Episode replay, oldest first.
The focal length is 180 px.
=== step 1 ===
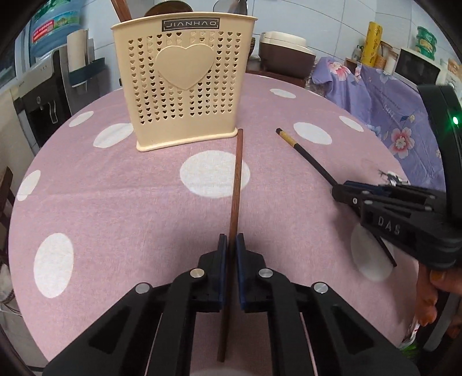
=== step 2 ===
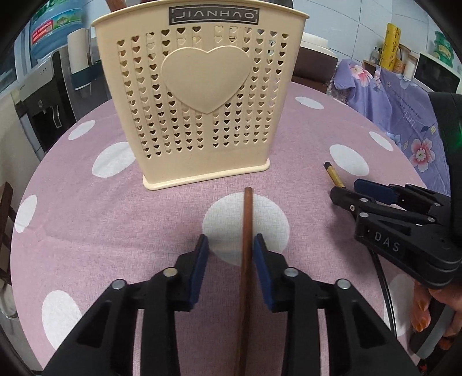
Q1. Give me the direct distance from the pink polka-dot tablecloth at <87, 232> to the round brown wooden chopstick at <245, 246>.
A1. 14.8 centimeters

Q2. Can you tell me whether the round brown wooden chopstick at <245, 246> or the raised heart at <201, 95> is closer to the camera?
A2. the raised heart

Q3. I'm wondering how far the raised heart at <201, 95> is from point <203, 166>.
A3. 6.9 centimeters

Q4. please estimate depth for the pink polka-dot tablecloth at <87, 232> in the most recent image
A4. 12.4 centimeters

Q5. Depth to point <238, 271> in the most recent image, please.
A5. 11.8 centimeters

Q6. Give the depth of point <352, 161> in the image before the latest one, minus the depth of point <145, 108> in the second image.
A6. 12.3 centimeters

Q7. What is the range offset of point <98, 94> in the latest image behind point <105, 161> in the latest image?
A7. 33.5 centimeters

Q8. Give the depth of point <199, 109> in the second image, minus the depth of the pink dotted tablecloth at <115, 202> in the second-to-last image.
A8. -3.1 centimeters

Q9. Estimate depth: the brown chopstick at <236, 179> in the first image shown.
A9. 17.4 centimeters

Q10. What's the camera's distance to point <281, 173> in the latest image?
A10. 18.1 centimeters

